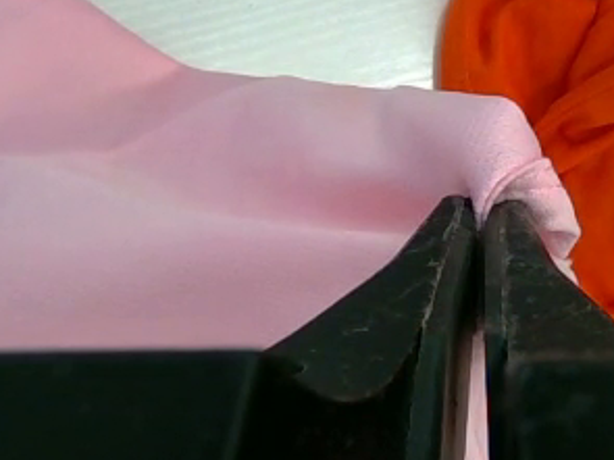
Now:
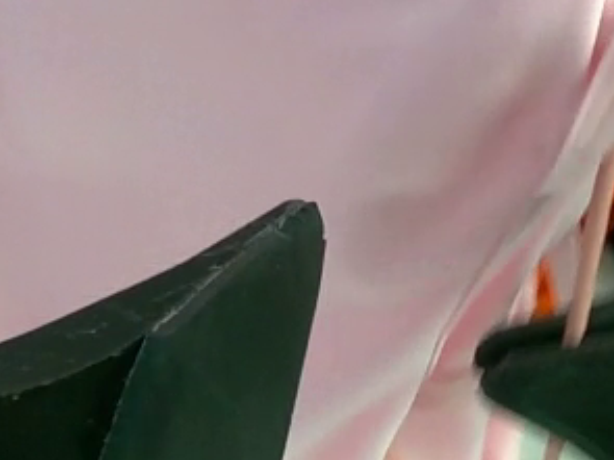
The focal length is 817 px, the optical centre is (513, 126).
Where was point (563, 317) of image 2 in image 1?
moved
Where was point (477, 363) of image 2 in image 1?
moved
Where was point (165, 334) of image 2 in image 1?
on the gripper
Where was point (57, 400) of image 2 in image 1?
on the gripper
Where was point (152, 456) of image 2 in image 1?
on the gripper
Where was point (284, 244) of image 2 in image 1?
on the gripper
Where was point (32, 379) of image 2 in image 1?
on the gripper
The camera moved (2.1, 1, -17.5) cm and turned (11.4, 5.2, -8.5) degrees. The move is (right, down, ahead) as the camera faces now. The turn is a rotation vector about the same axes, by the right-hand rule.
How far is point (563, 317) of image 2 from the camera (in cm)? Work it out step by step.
Same point in image 1: it moved, so can't triangulate
Depth by eye ≈ 19.9 cm
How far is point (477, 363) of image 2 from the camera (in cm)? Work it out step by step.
Same point in image 1: it moved, so can't triangulate
Depth by eye ≈ 19.8 cm
